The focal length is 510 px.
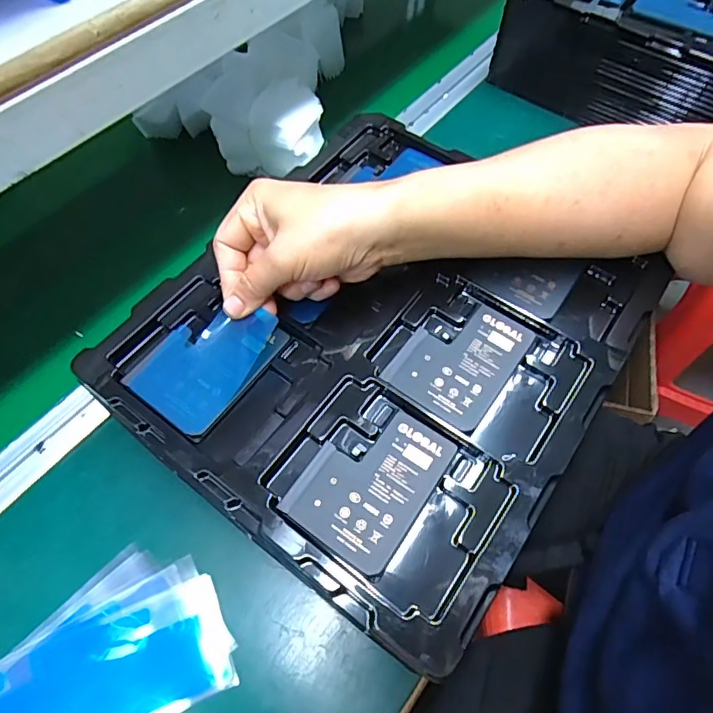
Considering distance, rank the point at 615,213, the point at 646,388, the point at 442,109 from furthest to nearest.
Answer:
the point at 646,388 → the point at 442,109 → the point at 615,213

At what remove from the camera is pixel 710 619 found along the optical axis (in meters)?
0.23

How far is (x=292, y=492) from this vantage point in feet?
0.95

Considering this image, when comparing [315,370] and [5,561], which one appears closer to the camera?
[315,370]

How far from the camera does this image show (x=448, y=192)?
29.5 cm

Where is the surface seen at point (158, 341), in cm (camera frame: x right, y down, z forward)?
(-13.1, -1.0, 33.6)

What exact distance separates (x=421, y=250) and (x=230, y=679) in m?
0.29

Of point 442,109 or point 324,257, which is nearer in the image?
point 324,257

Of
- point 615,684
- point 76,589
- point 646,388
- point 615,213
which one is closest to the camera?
point 615,684

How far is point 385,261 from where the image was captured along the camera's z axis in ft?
1.04

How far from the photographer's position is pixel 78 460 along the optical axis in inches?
15.45

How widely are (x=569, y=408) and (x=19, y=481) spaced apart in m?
0.40

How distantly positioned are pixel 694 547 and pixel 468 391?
14.0cm

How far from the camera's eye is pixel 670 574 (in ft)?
0.89

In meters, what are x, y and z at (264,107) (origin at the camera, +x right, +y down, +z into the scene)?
(-0.090, -0.243, 0.490)

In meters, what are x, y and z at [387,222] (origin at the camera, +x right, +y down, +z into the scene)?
(0.018, -0.077, 0.290)

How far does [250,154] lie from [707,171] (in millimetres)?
403

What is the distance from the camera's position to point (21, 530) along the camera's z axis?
371 millimetres

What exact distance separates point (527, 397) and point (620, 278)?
0.12 metres

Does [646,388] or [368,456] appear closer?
[368,456]

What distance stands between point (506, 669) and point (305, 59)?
2.148 ft

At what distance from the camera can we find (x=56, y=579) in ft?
1.16

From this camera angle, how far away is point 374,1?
1.01 m
